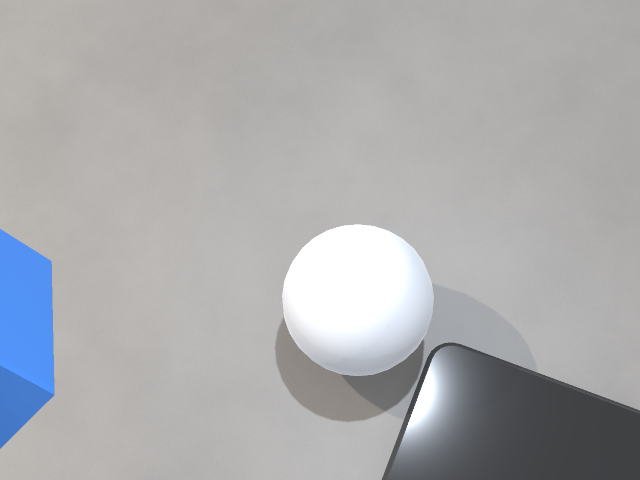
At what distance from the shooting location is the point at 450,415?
0.381 meters

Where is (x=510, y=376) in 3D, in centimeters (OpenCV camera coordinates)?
(7.3, 5.2, 38.7)

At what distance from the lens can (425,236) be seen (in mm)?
422

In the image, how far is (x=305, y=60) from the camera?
46.1 centimetres

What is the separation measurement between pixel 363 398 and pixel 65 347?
0.120m

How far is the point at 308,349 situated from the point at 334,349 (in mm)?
12

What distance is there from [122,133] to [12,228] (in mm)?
63

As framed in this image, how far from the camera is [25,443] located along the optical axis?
1.267 ft

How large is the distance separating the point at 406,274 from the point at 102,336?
5.08 inches

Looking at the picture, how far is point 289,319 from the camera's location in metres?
0.369

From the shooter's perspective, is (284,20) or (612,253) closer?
(612,253)

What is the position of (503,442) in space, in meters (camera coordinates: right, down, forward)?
(0.068, 0.075, 0.376)

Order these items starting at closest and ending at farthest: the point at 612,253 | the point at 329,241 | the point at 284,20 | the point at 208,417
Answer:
the point at 329,241 < the point at 208,417 < the point at 612,253 < the point at 284,20

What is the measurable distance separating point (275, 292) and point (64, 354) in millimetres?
87

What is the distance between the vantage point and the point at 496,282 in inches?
16.26

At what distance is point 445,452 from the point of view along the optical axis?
1.230 ft

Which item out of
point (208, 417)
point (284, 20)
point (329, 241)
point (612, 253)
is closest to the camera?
point (329, 241)

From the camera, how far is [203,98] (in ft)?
1.486

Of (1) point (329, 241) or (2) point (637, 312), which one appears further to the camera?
(2) point (637, 312)

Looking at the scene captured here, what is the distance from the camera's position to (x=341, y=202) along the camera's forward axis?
1.410 ft

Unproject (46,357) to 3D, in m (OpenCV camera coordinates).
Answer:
(-0.066, 0.029, 0.245)

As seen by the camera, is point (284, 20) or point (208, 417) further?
point (284, 20)

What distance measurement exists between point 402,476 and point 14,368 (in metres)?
0.181
